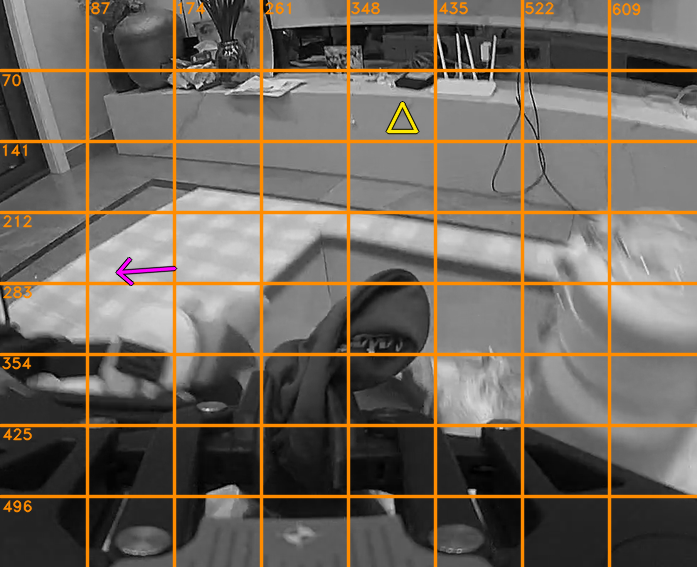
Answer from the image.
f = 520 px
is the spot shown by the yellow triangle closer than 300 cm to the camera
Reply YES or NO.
YES
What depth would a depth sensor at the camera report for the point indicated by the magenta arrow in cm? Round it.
64
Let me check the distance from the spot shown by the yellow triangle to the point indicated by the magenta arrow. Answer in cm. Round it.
116
